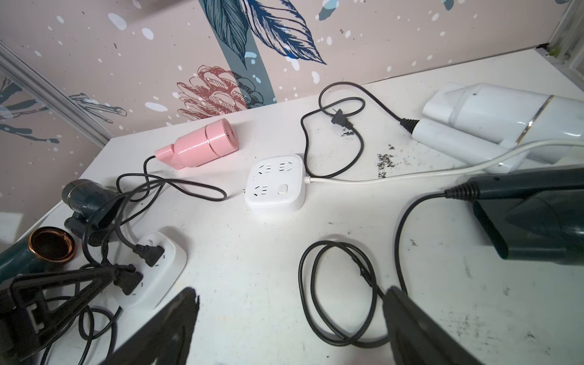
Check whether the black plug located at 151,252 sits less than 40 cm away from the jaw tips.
Yes.

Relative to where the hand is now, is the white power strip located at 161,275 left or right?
From what I can see, left.

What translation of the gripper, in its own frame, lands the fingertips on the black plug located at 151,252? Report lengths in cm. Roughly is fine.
Move 22 cm left, 14 cm down and 17 cm forward.

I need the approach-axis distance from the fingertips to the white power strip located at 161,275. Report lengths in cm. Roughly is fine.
15 cm from the fingertips.

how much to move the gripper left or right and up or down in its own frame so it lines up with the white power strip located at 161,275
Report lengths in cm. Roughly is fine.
Go 19 cm left and 16 cm down.

